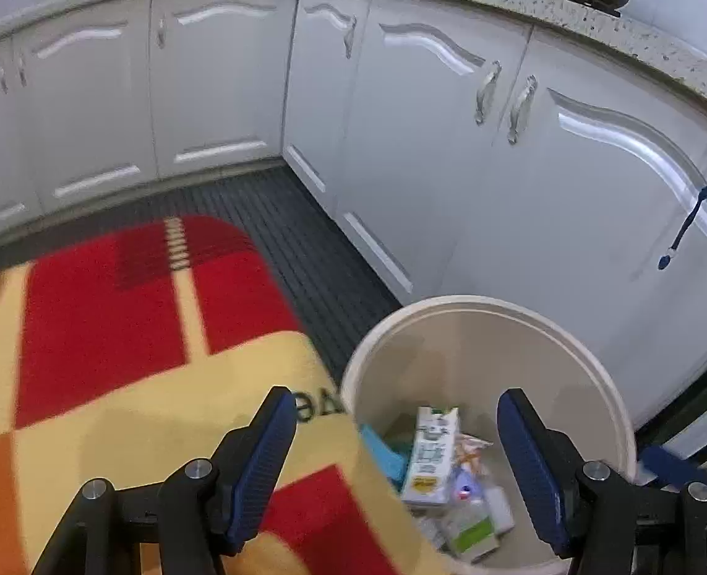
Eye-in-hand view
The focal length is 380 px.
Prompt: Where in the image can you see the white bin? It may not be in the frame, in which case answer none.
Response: 481,311

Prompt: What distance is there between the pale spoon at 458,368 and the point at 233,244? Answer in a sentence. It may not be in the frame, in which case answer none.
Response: none

